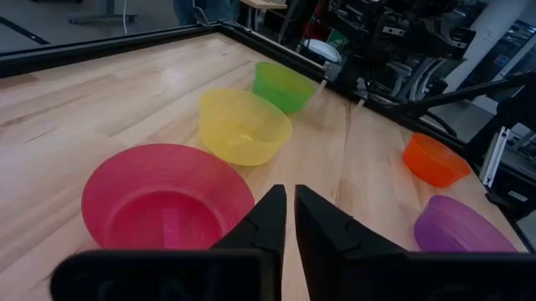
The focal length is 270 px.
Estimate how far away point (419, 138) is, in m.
0.54
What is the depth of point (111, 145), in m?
0.27
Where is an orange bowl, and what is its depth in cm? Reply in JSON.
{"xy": [436, 164], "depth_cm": 45.7}
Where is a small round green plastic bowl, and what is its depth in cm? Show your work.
Position in the image: (283, 93)
Edge pixels: (256, 75), (307, 101)
Span in pixels = sqrt((307 - 256)^2 + (101 - 75)^2) = 57 px
Real span ≈ 10.3 cm
Depth = focal length * real span / span in pixels = 270 * 10.3 / 57 = 48.8 cm
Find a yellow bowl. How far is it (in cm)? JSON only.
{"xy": [244, 125], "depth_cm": 38.6}
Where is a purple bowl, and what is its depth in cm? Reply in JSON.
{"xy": [453, 229], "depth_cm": 34.9}
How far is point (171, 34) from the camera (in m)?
0.54
